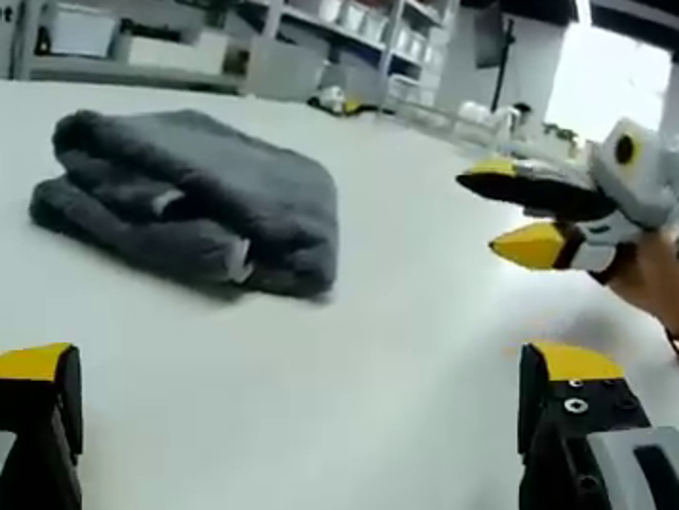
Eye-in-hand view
Distance of the surface at (368, 117) from the lens? I need it in cm. Roughly is fine. Format: JSON
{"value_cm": 143}
Depth-wise, which is further back, the surface at (495, 474) or the surface at (8, 46)? Format: JSON
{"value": "surface at (8, 46)"}
Which has the lower depth value, the surface at (200, 472) or the surface at (137, 217)? Format: JSON
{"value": "surface at (200, 472)"}
Depth of the surface at (446, 18) from the viewer? I need it in cm. Roughly is fine. Format: JSON
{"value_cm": 424}
Between the surface at (200, 472) and the surface at (446, 18), how far is it? I need it in cm. Roughly is fine. Format: JSON
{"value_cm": 524}
What distance separates the surface at (387, 457) from the camera? I need it in cm. Roughly is fine. Format: JSON
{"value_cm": 16}
What is the true 3D distance from the surface at (8, 46) to the surface at (137, 217)? I need it in cm. Roughly is fine. Format: JSON
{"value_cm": 242}
